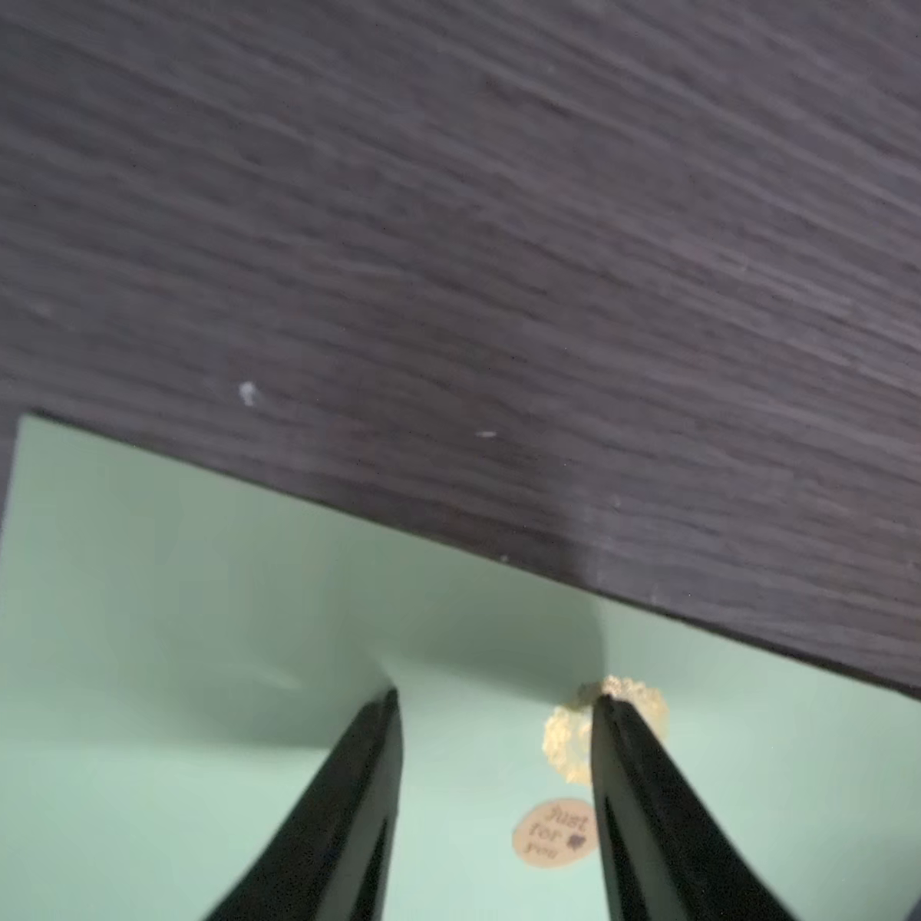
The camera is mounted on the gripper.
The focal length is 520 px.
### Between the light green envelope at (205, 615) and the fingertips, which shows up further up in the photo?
In the photo, the light green envelope at (205, 615) appears further up.

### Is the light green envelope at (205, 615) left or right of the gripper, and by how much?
Approximately 4.6 cm left.

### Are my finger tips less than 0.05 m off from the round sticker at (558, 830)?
yes

